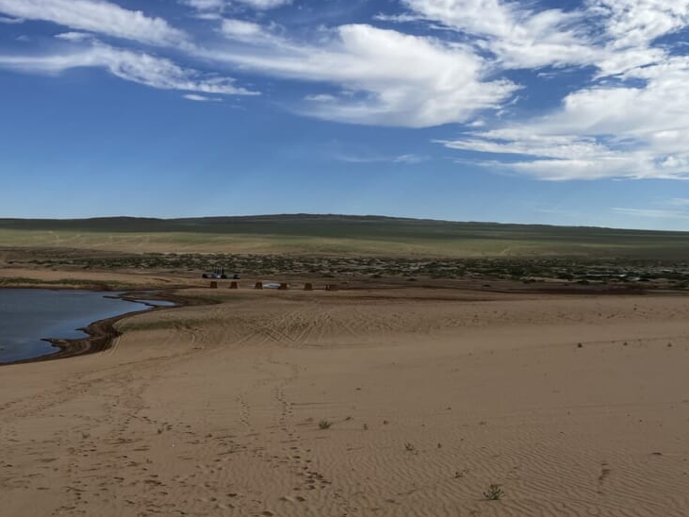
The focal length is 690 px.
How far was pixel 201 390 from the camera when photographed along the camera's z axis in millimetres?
15664

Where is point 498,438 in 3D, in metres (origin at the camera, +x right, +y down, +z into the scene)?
(2.32, 2.73, 10.53)

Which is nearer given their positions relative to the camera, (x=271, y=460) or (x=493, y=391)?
(x=271, y=460)

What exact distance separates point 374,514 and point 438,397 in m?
7.34

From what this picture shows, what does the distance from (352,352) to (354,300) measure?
574 inches

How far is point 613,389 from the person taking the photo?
14625 mm

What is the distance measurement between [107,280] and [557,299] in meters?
31.6

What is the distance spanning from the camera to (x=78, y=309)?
35812 mm

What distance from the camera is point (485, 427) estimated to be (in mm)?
11327

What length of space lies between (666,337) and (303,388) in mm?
14066

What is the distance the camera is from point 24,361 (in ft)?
69.7

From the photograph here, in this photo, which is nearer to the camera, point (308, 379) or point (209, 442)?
point (209, 442)

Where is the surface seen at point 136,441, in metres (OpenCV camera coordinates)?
(-3.26, 2.87, 10.49)

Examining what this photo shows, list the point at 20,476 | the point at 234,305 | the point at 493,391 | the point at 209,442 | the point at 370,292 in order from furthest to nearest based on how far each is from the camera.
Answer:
the point at 370,292, the point at 234,305, the point at 493,391, the point at 209,442, the point at 20,476

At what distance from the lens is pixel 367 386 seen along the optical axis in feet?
52.1

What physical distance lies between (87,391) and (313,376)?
18.1 feet

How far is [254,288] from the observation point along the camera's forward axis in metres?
44.3

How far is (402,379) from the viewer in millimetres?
16848

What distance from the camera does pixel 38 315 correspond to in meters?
33.6

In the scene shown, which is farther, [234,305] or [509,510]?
[234,305]

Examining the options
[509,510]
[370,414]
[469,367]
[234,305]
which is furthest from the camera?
[234,305]

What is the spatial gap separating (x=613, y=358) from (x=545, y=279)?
37563 mm

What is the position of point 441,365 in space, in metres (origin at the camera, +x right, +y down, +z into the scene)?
(2.65, 2.96, 19.04)
